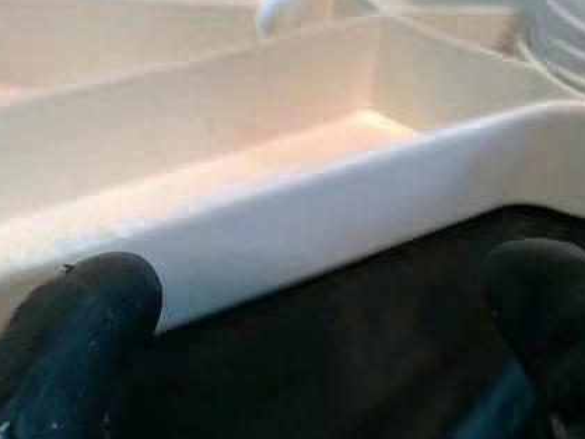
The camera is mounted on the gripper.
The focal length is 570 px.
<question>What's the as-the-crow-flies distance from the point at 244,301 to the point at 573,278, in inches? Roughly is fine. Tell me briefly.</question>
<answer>I'd say 3 inches.</answer>
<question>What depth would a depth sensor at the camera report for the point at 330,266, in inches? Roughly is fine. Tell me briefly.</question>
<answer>It's roughly 6 inches from the lens.</answer>
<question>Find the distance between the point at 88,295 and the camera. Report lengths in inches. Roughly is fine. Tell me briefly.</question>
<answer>About 3 inches from the camera.</answer>
